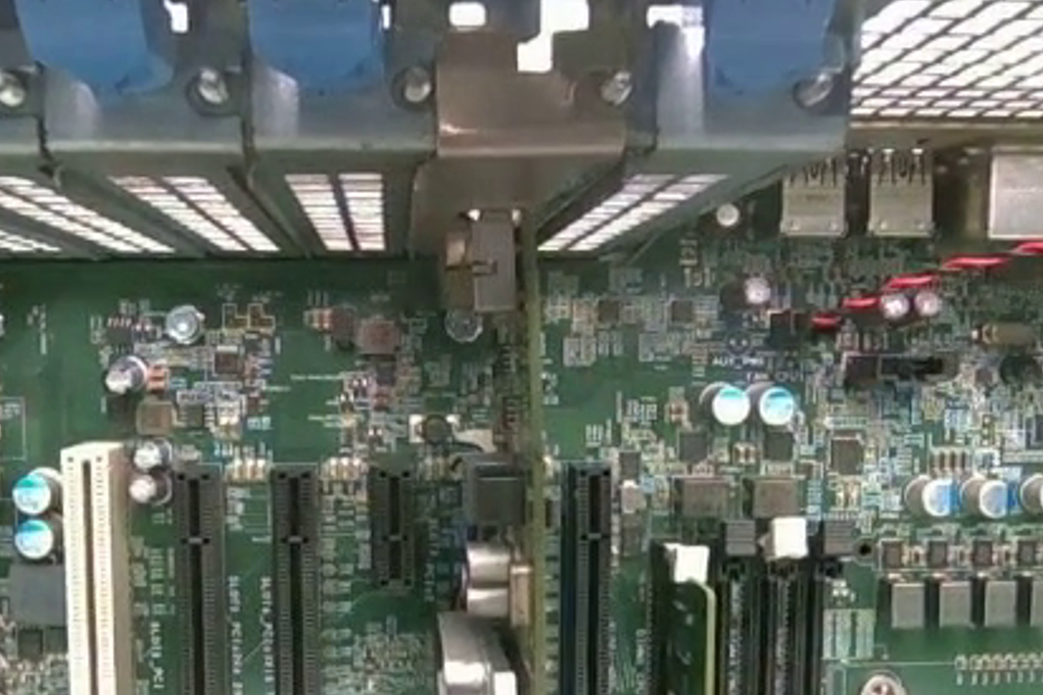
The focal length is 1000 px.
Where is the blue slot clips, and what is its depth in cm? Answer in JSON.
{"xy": [309, 34], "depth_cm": 8.8}
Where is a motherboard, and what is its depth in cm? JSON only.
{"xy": [842, 501], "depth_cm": 21.7}
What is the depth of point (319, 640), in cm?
21.5
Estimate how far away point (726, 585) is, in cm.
21.1
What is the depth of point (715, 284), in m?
0.213
